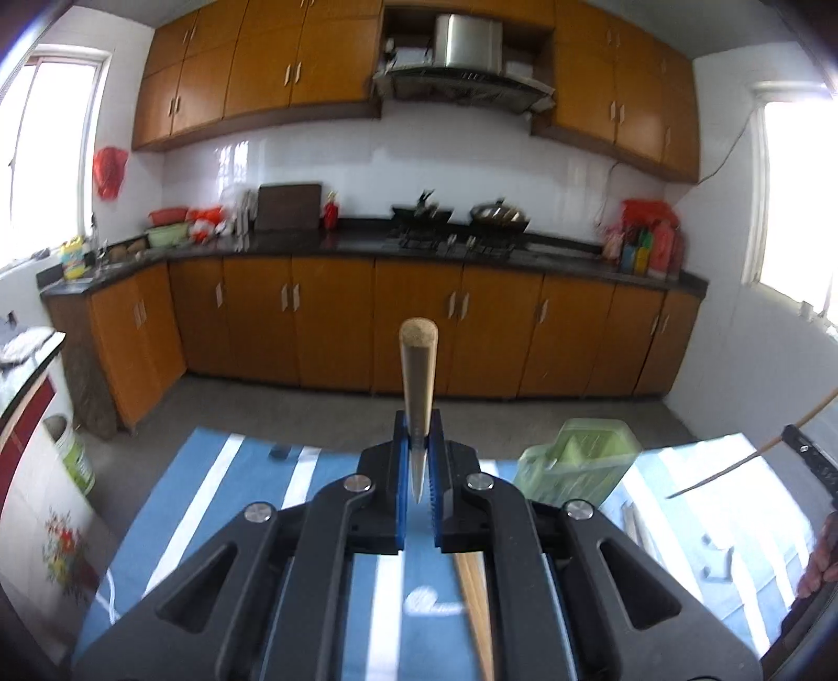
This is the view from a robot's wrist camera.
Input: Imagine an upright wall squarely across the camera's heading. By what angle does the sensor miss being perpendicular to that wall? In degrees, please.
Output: 65°
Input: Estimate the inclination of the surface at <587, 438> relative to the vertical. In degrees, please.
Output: 9°
